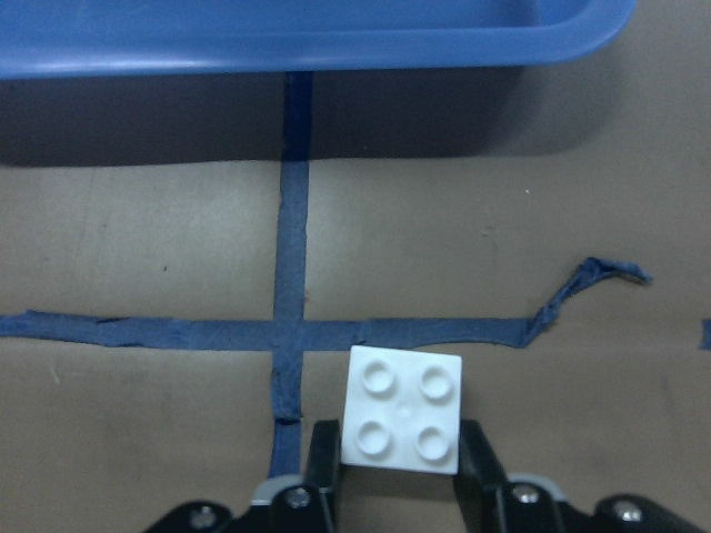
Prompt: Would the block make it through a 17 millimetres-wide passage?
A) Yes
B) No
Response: B)

